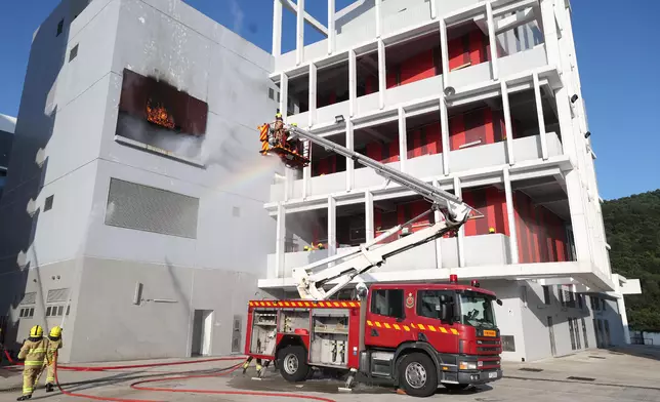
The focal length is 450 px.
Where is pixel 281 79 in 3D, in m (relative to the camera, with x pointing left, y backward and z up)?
(2.86, -26.39, 7.13)

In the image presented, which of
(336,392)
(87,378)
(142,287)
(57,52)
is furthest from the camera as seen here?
(57,52)

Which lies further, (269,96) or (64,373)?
(269,96)

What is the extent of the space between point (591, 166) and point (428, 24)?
14273 mm

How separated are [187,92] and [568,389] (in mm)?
19304

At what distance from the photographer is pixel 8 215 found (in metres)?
24.7

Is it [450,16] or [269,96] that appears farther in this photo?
[269,96]

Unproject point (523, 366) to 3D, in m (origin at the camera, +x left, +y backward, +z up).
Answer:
(-7.14, -16.59, -6.11)

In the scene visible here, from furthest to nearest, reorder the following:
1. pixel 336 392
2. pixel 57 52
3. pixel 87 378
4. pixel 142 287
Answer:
pixel 57 52
pixel 142 287
pixel 87 378
pixel 336 392

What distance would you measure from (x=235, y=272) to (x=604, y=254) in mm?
18732

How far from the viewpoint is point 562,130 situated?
18562 mm

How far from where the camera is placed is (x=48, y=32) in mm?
25828

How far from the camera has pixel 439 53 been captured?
23656mm

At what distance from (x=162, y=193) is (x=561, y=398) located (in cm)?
1687

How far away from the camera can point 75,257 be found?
57.1 feet

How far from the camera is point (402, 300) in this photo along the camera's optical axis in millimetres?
11062

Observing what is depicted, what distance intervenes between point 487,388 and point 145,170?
51.7 ft

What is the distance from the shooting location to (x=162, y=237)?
19.7 m

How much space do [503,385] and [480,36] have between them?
16.9 metres

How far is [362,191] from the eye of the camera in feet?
72.3

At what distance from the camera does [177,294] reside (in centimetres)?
1970

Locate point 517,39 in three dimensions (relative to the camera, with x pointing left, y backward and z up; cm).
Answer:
(-1097, -2636, 947)
